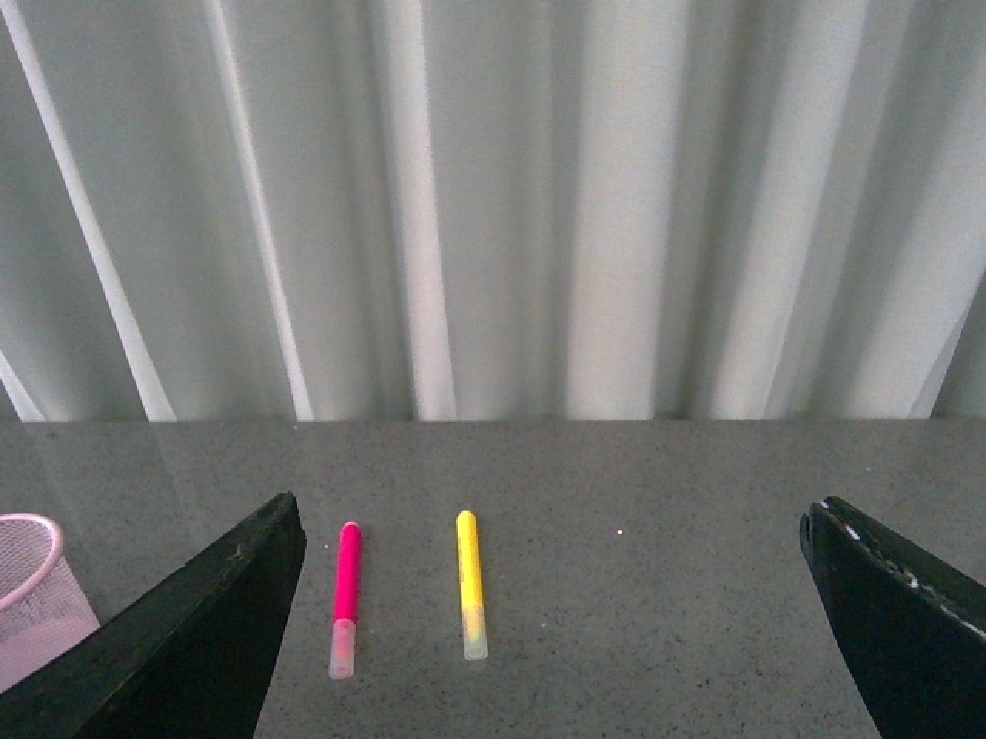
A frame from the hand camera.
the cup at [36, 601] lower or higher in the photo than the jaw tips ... lower
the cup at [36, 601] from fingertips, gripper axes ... left: 27 centimetres; down: 21 centimetres; forward: 16 centimetres
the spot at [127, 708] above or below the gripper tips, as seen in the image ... below
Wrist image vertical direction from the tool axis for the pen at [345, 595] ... down
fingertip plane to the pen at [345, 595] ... 22 centimetres
